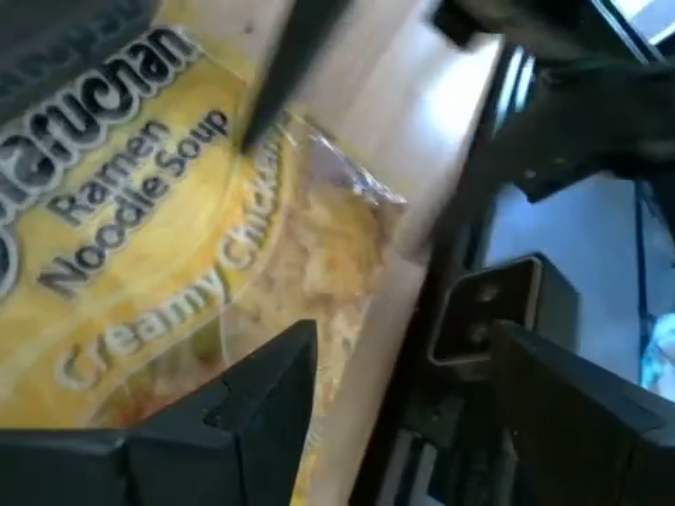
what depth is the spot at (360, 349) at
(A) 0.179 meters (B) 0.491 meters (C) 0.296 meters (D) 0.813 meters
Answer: (A)
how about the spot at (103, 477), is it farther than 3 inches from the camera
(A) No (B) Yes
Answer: (A)
